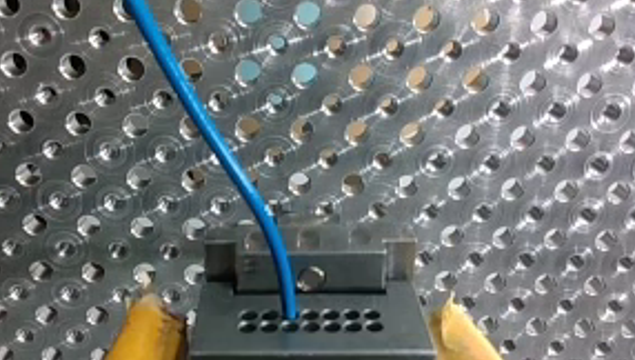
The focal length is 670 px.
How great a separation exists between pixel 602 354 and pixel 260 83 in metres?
0.186

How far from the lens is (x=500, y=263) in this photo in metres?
0.269

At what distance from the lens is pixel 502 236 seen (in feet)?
0.871

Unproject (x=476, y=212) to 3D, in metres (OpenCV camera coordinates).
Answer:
(0.061, 0.013, 0.261)

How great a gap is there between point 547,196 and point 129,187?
158 mm

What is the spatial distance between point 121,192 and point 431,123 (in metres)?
0.118

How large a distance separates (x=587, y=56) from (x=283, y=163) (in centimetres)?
11.3

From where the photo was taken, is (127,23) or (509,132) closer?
(127,23)

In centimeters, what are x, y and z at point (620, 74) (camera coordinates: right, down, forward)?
(10.7, -3.7, 24.5)

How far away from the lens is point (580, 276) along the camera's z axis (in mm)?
273

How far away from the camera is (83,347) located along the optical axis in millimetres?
272

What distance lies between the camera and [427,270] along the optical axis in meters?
0.269

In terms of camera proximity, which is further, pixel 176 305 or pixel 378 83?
pixel 176 305

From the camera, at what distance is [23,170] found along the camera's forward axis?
0.244 metres

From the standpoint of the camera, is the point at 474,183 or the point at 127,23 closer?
the point at 127,23

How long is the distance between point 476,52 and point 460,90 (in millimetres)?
14

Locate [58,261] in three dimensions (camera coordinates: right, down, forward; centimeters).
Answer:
(-10.2, 3.2, 25.8)

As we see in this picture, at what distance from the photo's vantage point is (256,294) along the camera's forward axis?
0.124m

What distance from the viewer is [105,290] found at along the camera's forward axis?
0.263m

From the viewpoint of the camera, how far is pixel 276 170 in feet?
0.820

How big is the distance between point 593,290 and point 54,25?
0.229m
